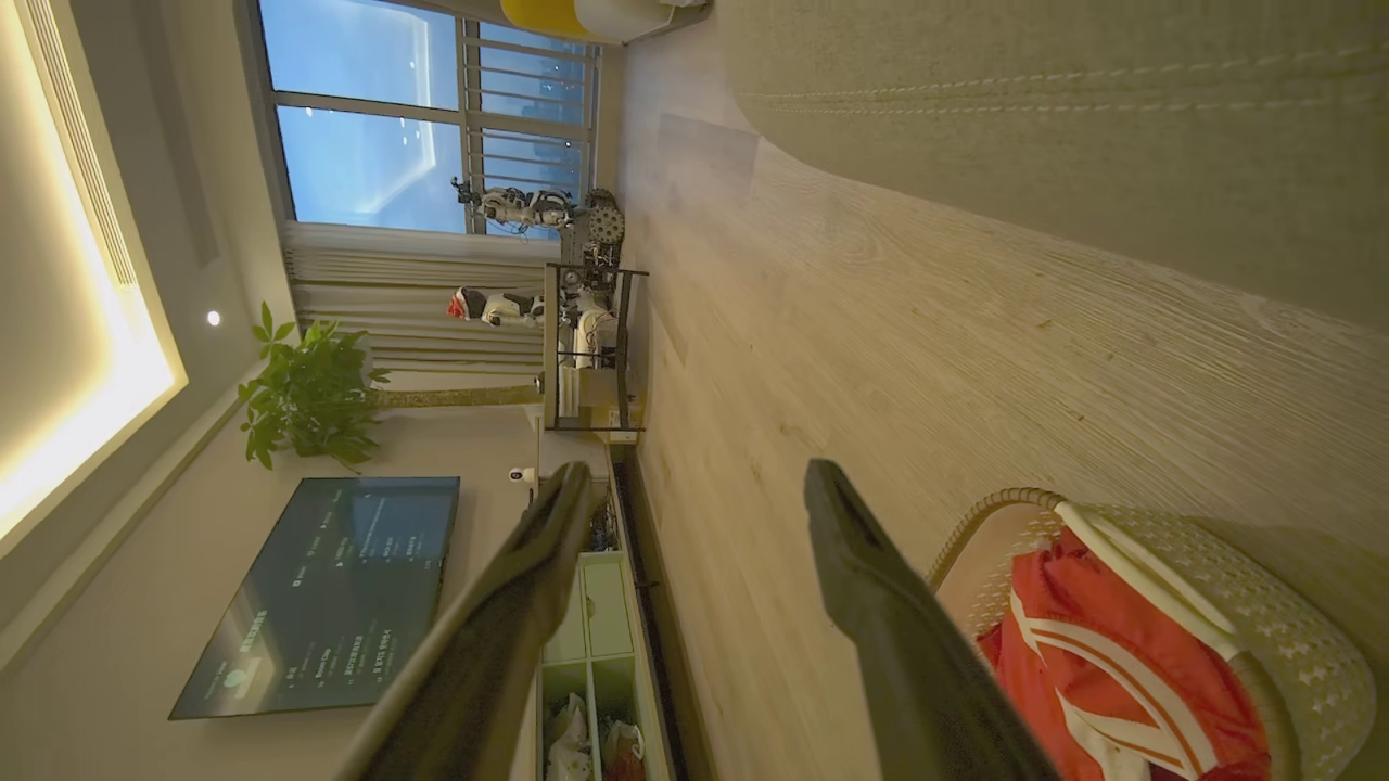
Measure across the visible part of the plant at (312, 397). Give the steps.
Real size ≈ 87.6 cm
Opposite edges: (298, 454), (332, 321)
Size in the image = sqrt((332 - 298)^2 + (454 - 321)^2) = 137 px
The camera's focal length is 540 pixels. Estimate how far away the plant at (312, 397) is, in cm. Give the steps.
Depth = focal length * real size / size in the image = 540 * 87.6 / 137 = 345.3 cm
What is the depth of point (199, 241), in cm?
324.8
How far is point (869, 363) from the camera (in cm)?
82.0
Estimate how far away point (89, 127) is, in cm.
234.2
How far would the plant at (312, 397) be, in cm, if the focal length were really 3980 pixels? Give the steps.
Depth = focal length * real size / size in the image = 3980 * 87.6 / 137 = 2544.9 cm
